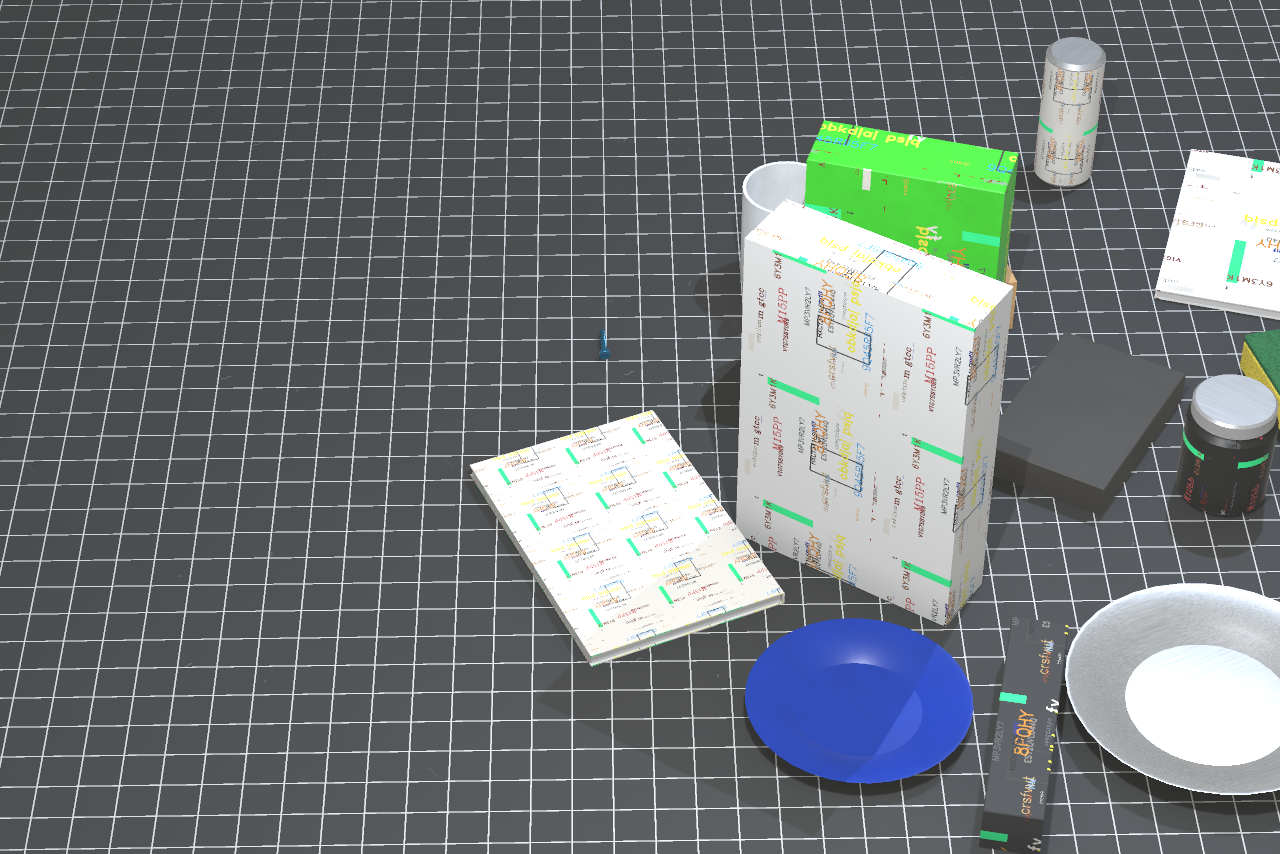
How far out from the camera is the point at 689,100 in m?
2.79

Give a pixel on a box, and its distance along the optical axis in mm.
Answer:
[869, 408], 2159 mm

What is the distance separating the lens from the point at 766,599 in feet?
7.40

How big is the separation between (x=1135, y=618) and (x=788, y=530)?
0.28 m

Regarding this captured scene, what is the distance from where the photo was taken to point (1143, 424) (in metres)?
2.38

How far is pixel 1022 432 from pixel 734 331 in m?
0.28

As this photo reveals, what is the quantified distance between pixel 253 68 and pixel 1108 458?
963 millimetres

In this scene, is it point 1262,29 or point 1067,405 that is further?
point 1262,29

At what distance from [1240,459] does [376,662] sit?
0.69 metres

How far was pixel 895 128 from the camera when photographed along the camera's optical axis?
2750 mm

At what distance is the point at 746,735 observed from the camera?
2.16 metres

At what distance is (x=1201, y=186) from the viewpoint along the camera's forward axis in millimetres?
2664

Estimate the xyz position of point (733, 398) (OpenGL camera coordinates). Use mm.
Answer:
(78, 24, -2453)

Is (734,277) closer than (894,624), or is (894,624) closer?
(894,624)

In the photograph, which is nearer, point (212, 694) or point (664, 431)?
point (212, 694)

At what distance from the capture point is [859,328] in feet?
6.95

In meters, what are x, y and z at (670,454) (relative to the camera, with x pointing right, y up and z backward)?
(0.025, -0.022, -2.381)

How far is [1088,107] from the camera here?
8.596 feet
